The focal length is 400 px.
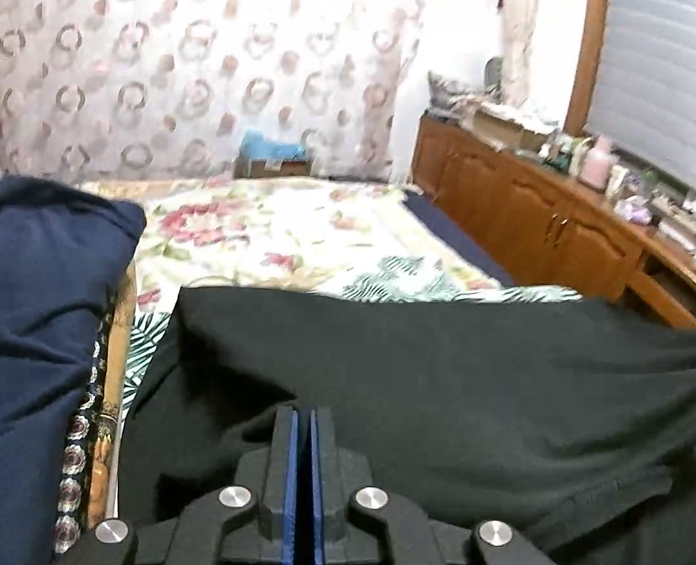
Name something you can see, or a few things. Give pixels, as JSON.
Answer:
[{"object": "black garment", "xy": [444, 380]}]

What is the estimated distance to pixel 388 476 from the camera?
129 mm

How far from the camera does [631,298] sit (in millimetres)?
1201

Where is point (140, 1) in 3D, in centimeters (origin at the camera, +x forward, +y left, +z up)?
(132.8, 88.4, 133.1)

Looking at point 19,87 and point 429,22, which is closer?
point 19,87

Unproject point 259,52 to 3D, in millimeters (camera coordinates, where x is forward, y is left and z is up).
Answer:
(1696, 396, 1130)

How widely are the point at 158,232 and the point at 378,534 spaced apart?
108.0cm

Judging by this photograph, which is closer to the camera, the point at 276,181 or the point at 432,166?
the point at 276,181

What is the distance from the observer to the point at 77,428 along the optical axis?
16.0 centimetres

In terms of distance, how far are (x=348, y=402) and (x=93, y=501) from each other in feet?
0.448

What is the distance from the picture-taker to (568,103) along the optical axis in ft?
5.568

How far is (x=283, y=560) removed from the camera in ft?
0.187

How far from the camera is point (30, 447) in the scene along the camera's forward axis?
12.4cm

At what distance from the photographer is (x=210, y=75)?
167.0cm

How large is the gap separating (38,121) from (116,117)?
1.353 ft

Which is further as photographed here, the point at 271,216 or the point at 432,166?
the point at 432,166

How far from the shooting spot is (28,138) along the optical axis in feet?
4.641

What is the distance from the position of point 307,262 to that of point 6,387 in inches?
33.32
